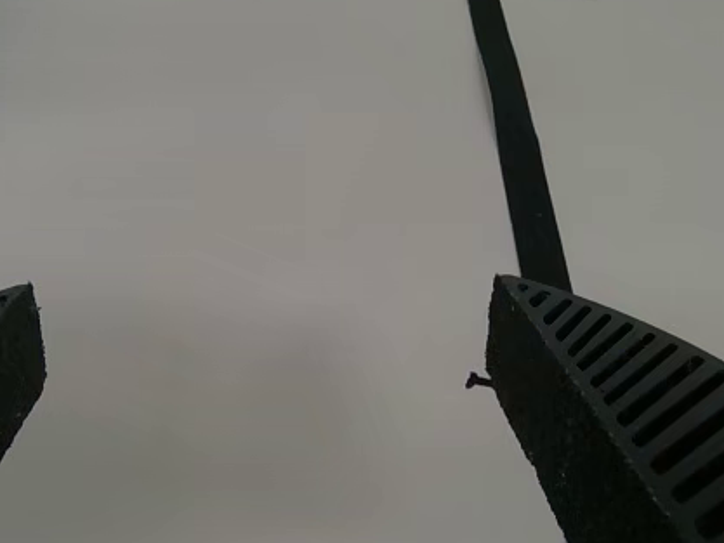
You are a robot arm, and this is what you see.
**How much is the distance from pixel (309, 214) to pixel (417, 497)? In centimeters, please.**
16.1 cm

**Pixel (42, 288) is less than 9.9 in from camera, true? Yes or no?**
No

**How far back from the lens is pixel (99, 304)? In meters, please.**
0.318 m

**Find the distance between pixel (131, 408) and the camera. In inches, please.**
11.2 in

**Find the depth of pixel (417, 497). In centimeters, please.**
27.0 cm

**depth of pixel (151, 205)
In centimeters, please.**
36.2 cm

